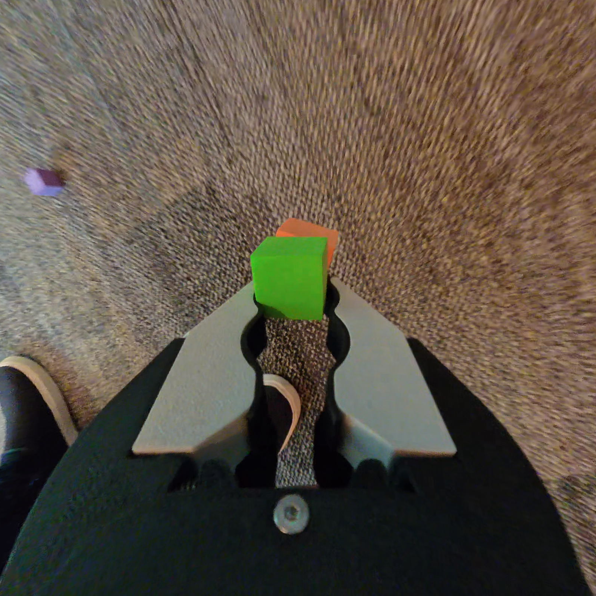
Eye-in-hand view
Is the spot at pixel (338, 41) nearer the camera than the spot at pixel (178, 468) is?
Nope

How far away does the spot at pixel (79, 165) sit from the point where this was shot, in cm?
Approx. 40.8 centimeters

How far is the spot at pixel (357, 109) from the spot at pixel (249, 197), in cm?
Approx. 14.8 centimeters

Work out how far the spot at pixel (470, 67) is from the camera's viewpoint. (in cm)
Approx. 28.2 centimeters

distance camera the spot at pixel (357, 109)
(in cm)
Approx. 31.2 centimeters

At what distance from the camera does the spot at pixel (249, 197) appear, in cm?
Approx. 36.4 centimeters

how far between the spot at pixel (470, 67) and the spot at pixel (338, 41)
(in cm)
Approx. 12.5 centimeters

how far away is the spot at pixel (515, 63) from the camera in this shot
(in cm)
Approx. 27.3 centimeters

